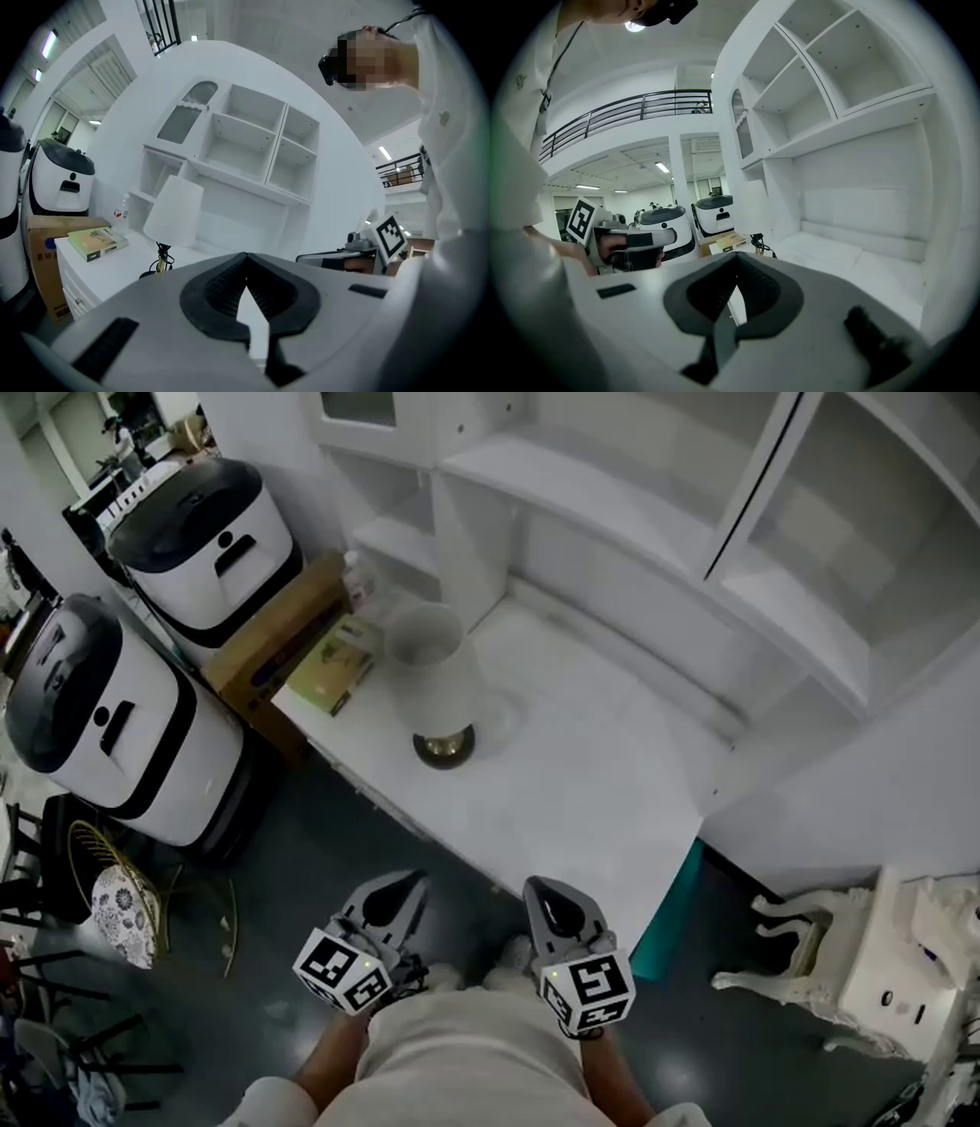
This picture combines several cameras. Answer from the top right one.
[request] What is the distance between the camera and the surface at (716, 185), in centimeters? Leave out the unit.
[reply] 463.0
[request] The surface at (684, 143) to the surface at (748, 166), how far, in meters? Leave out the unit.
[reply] 2.604
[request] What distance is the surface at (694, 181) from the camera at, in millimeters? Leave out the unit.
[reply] 4380
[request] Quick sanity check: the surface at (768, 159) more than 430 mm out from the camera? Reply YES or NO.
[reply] YES
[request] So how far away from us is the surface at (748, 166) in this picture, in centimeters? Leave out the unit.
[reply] 80.2
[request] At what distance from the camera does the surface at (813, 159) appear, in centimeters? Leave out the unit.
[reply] 57.0
